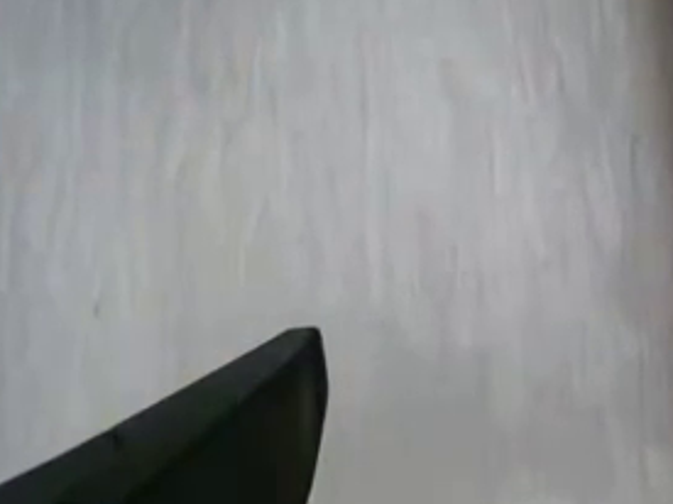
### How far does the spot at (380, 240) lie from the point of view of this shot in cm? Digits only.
26

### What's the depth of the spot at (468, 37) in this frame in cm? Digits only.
27

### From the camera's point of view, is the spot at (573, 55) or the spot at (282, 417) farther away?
spot at (573, 55)

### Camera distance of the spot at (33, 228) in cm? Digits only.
28

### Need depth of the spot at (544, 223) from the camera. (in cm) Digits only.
26

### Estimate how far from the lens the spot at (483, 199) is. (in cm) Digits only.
26

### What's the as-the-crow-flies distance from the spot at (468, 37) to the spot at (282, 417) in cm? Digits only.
21

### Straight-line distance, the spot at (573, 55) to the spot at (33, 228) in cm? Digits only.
19

